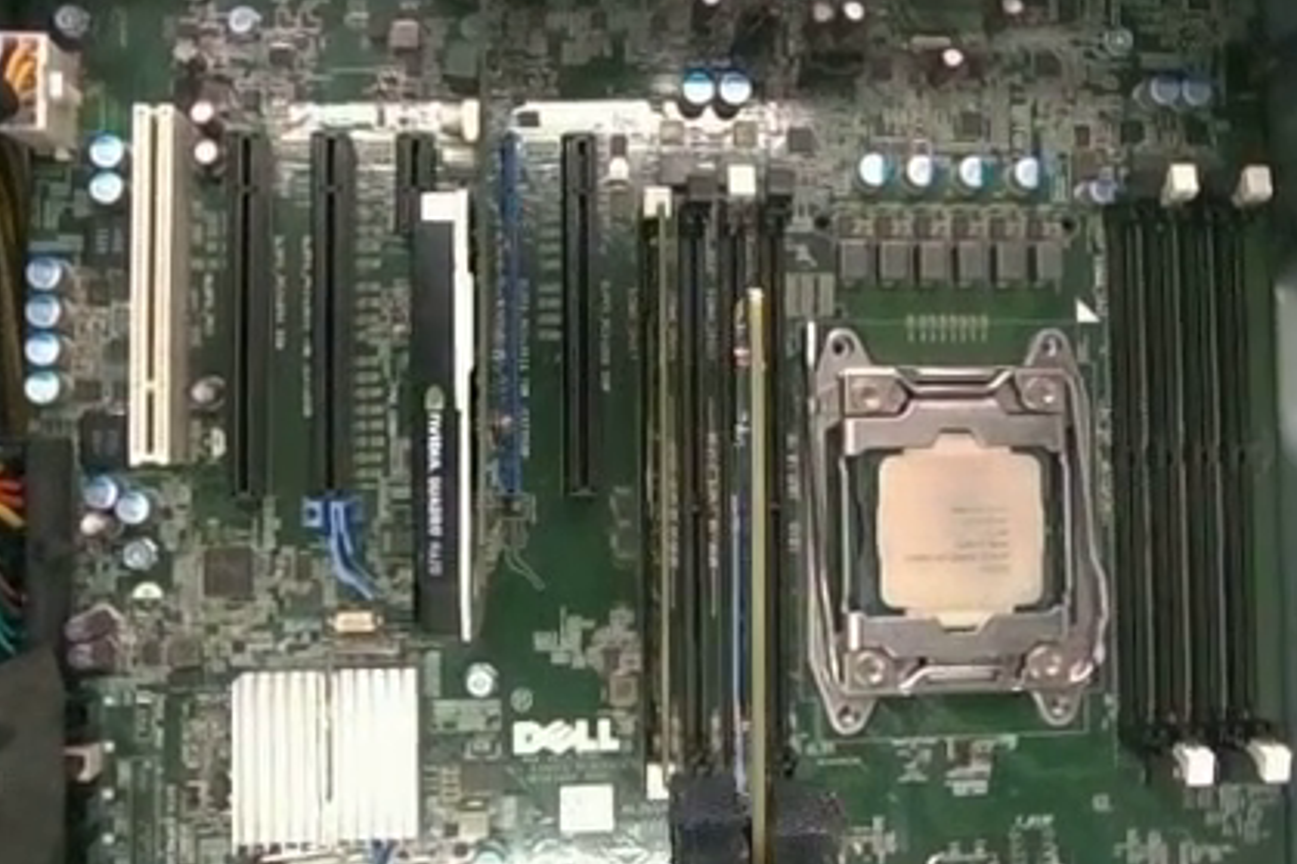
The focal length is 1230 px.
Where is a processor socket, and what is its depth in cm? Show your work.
Position in the image: (958, 577)
Edge pixels: (956, 370), (956, 692)
Span in the image = 692 - 370 = 322 px
Physical span: about 8.2 cm
Depth = focal length * physical span / span in the image = 1230 * 8.2 / 322 = 31.3 cm
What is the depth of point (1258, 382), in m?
0.330
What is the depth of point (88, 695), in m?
0.295
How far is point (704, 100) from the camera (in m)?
0.311
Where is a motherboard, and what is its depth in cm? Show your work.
Position in the image: (598, 394)
Edge pixels: (83, 520), (1271, 431)
Span in the image = sqrt((1271 - 83)^2 + (520 - 431)^2) = 1191 px
Physical span: about 30.4 cm
Depth = focal length * physical span / span in the image = 1230 * 30.4 / 1191 = 31.4 cm
